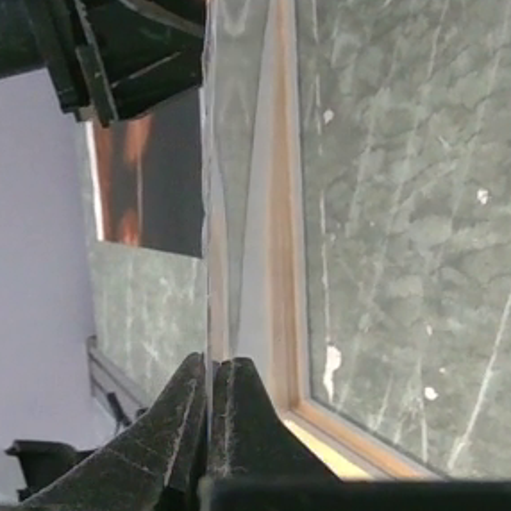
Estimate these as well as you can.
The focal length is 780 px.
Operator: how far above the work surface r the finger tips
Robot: 15.3cm
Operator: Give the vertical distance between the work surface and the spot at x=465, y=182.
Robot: 0.0cm
